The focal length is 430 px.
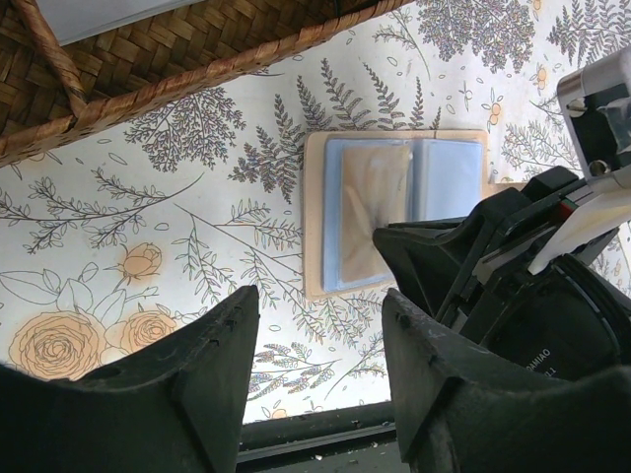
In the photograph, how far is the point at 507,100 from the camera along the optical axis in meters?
0.326

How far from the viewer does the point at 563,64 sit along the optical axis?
0.351 metres

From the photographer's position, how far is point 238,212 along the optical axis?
238mm

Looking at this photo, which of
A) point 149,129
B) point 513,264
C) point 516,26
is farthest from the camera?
point 516,26

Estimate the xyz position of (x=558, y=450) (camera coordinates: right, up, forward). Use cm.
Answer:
(2.4, -2.2, 4.2)

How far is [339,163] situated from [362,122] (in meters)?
0.030

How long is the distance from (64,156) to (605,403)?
0.217 m

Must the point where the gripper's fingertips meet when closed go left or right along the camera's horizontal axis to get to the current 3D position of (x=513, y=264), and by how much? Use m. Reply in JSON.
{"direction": "right", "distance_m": 0.072}

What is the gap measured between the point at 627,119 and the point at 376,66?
17.4 centimetres

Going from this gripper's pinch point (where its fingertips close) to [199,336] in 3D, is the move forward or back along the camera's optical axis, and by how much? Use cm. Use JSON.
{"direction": "back", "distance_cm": 5.4}

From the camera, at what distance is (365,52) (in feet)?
0.851

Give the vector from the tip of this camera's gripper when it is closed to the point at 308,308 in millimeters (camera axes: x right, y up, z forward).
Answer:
(-6, -26, 121)

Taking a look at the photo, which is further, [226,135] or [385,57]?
[385,57]

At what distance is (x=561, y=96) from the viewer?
12.8 centimetres

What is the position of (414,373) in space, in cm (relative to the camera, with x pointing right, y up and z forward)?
(2.2, -3.0, 9.2)

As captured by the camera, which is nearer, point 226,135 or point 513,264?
point 513,264

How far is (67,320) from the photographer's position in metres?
0.205

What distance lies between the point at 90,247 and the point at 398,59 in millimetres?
212

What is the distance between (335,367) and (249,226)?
0.117 m

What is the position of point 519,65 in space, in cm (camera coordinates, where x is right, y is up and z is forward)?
(15.9, 13.3, 32.6)

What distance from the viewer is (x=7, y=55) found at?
176 millimetres

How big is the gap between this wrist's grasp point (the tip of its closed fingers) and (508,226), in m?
0.075

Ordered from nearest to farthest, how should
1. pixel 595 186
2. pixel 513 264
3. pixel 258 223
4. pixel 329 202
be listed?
pixel 595 186 < pixel 513 264 < pixel 258 223 < pixel 329 202

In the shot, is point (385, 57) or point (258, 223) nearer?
point (258, 223)

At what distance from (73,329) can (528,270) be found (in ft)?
0.678

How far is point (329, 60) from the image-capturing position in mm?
249

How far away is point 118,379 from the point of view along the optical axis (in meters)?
0.066
